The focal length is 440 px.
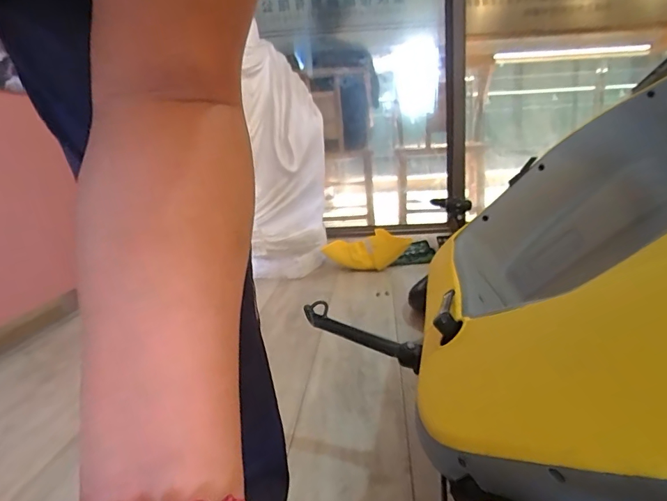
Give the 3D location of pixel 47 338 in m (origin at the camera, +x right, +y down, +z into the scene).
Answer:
(-0.785, 0.242, 1.285)

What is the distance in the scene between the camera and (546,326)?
0.76 metres

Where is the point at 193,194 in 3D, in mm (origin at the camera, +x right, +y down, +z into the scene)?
(-69, -28, 225)

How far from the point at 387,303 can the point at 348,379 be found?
1.514 feet

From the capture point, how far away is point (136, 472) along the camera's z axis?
0.17 metres

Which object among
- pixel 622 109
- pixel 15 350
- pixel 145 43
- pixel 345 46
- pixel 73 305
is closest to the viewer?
pixel 145 43

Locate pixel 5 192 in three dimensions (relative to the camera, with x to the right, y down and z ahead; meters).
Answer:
(-0.852, -0.152, 1.222)

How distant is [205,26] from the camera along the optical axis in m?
0.22

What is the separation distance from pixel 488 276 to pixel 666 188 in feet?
1.07

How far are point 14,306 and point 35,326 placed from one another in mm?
154

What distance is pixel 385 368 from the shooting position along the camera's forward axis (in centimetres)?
95.3

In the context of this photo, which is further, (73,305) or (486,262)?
(73,305)

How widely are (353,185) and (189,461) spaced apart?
246.4cm

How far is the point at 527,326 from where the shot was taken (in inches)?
32.27

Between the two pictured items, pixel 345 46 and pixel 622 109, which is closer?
pixel 622 109

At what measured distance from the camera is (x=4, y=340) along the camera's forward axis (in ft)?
4.30

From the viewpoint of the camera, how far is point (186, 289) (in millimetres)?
202

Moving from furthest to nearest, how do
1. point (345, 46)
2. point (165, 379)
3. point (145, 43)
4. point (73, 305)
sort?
point (345, 46), point (73, 305), point (145, 43), point (165, 379)

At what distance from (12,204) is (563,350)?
136.7cm

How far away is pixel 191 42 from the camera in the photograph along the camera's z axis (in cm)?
22.5

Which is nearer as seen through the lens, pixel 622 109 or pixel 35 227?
pixel 622 109

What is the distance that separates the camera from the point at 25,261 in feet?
4.17

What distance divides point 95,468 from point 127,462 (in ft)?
0.06
